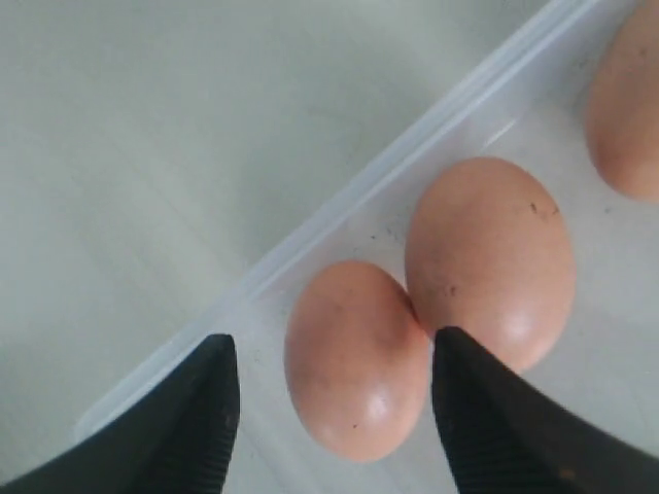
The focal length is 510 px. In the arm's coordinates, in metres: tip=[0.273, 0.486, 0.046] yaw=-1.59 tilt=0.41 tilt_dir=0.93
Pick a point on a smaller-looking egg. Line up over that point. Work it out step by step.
Smaller-looking egg: pixel (355, 360)
Where the gripper would land: (348, 352)
Gap right in the picture ≈ 0.002 m
Gap up in the picture ≈ -0.002 m
Picture right, in the arm's axes = (cos(yaw), sin(yaw)) = (cos(-1.59), sin(-1.59)) = (-0.019, -1.000)
Picture up, in the arm's axes = (-sin(yaw), cos(yaw)) = (1.000, -0.019)
Move = gap right × picture right + gap up × picture up = 0.002 × (-0.019, -1.000) + (-0.002) × (1.000, -0.019) = (-0.002, -0.002) m
Goal = tip + move = (0.273, 0.486) + (-0.002, -0.002) = (0.271, 0.484) m
Length of the move = √((-0.002)² + (-0.002)²) = 0.003 m
Lined up before moving (within 0.02 m)? 0.003 < 0.02, so yes
